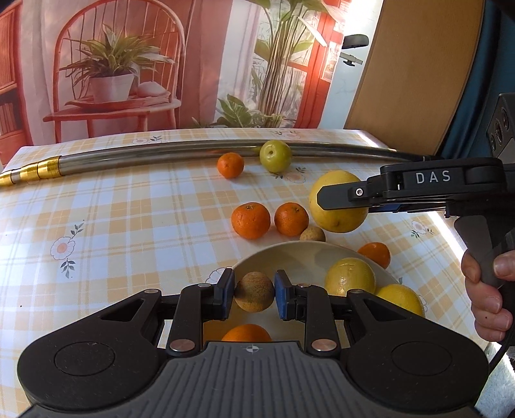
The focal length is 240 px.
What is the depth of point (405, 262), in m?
0.259
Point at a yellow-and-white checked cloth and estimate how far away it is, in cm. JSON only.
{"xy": [84, 241], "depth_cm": 20.4}
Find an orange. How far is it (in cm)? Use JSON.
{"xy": [249, 218], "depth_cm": 23.2}
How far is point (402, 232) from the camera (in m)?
0.303
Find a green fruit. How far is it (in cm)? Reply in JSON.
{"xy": [274, 154], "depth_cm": 32.8}
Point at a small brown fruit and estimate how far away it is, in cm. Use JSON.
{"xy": [254, 294], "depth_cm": 12.8}
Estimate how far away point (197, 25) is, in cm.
49.5
